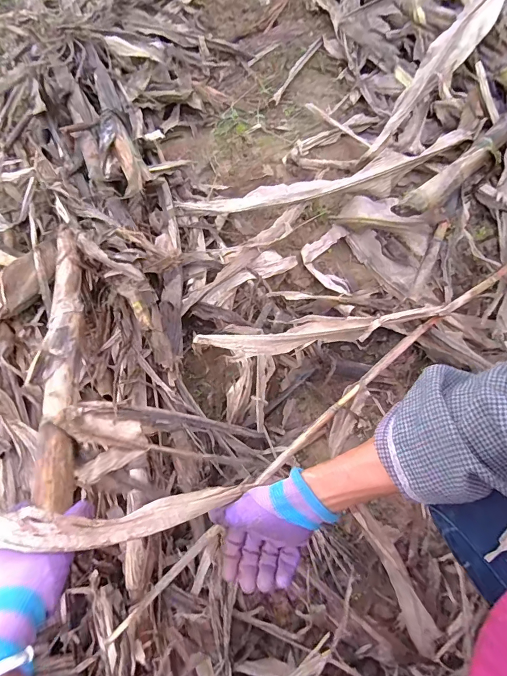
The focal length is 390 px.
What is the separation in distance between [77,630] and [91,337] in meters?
0.425

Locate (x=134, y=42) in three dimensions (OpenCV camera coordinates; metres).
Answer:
(-0.280, -0.699, 0.927)

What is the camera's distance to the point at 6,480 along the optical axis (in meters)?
0.569

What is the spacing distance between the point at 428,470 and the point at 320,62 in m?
1.183

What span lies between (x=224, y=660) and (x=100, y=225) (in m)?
0.664

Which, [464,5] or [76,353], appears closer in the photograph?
[76,353]

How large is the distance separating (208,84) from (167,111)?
145 mm

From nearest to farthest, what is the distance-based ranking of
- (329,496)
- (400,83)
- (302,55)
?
(329,496), (400,83), (302,55)

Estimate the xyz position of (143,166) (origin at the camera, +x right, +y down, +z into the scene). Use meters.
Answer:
(-0.196, -0.306, 0.698)

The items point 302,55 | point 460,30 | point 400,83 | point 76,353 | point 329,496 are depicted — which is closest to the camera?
point 329,496

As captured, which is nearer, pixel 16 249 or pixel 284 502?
pixel 284 502

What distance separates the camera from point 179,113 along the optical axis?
0.975 metres

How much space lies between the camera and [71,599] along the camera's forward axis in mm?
506

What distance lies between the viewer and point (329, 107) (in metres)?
1.047

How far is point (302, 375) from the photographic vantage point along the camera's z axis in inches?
27.08

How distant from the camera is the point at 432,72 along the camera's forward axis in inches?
32.75

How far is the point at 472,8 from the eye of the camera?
2.829 feet

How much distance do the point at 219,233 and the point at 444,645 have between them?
75.5cm

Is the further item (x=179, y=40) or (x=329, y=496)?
(x=179, y=40)

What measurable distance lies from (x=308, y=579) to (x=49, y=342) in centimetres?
46.9

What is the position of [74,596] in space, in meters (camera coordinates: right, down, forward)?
(-0.233, 0.336, 0.510)

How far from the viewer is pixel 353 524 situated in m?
0.579

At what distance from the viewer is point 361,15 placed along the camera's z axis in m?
1.063
